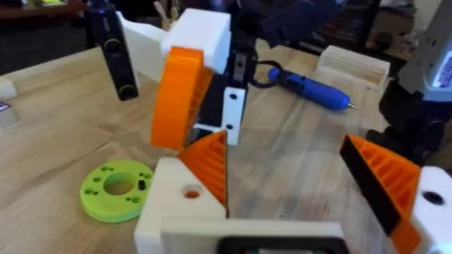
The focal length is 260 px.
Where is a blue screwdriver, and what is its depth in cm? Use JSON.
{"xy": [319, 92], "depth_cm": 57.5}
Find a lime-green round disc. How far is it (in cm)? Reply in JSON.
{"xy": [110, 207], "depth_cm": 29.0}
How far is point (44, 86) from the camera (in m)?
0.497
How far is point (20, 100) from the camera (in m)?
0.451
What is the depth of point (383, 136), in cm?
44.0
